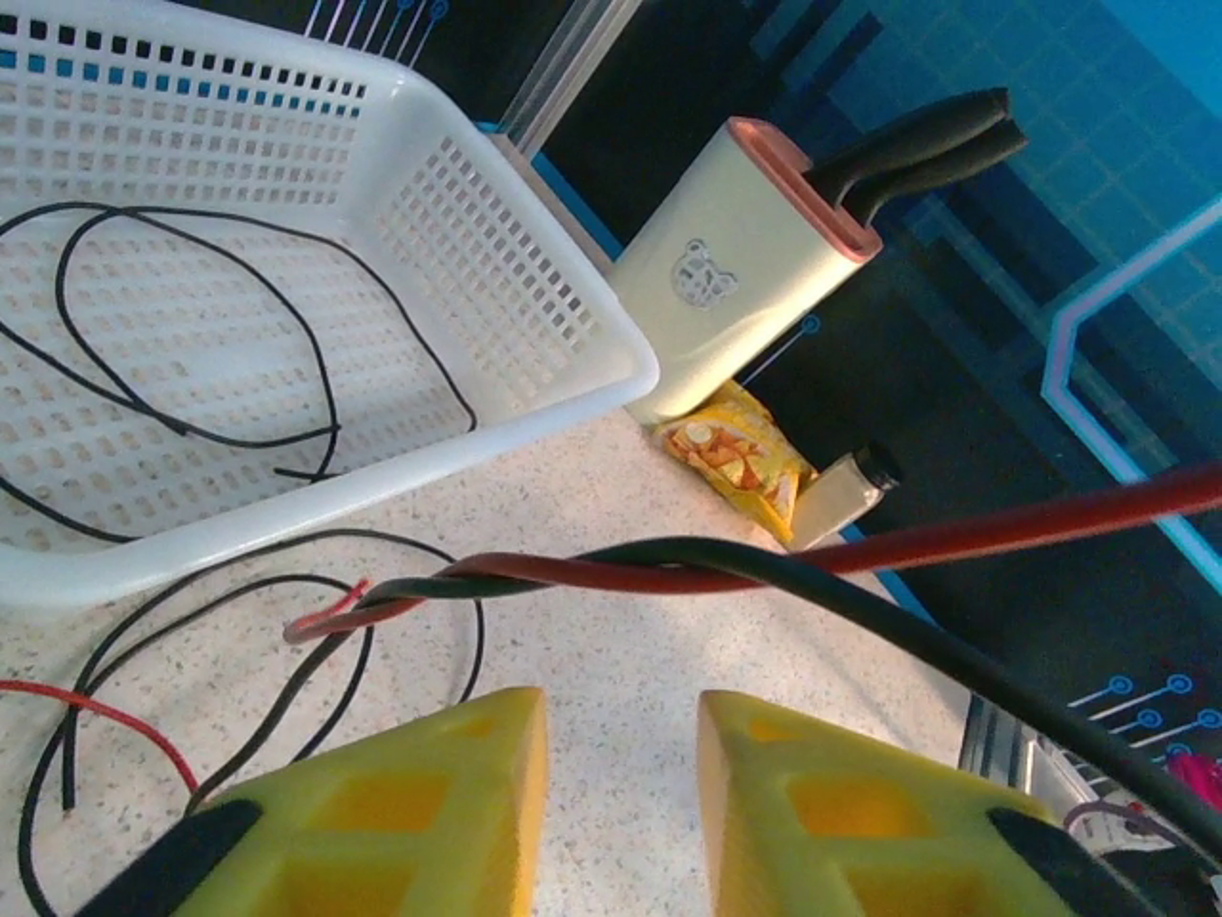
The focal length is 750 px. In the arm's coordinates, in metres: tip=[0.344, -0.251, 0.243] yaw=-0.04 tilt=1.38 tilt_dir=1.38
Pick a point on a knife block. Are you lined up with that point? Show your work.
Knife block: at (745, 247)
Going straight down, the gripper lands at: (620, 730)
Gap right in the image ≈ 0.145 m
Gap up in the image ≈ 0.419 m
Image right, in the arm's axes = (cos(yaw), sin(yaw)) = (cos(-0.04), sin(-0.04)) = (0.999, -0.040)
Image up, in the arm's axes = (-sin(yaw), cos(yaw)) = (0.040, 0.999)
Move = gap right × image right + gap up × image up = 0.145 × (0.999, -0.040) + 0.419 × (0.040, 0.999) = (0.162, 0.413) m
Goal = tip + move = (0.344, -0.251) + (0.162, 0.413) = (0.506, 0.162) m
Distance to move = √(0.162² + 0.413²) = 0.444 m
Lined up (within 0.02 m)? 0.444 ≥ 0.02, so no
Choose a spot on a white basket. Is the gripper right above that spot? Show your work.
White basket: at (134, 104)
Going straight down, the gripper lands at: (620, 730)
Gap right in the image ≈ -0.179 m
Gap up in the image ≈ 0.328 m
Image right, in the arm's axes = (cos(yaw), sin(yaw)) = (cos(-0.04), sin(-0.04)) = (0.999, -0.040)
Image up, in the arm's axes = (-sin(yaw), cos(yaw)) = (0.040, 0.999)
Move = gap right × image right + gap up × image up = -0.179 × (0.999, -0.040) + 0.328 × (0.040, 0.999) = (-0.166, 0.335) m
Goal = tip + move = (0.344, -0.251) + (-0.166, 0.335) = (0.178, 0.084) m
Distance to move = √((-0.166)² + 0.335²) = 0.374 m
Lined up (within 0.02 m)? 0.374 ≥ 0.02, so no
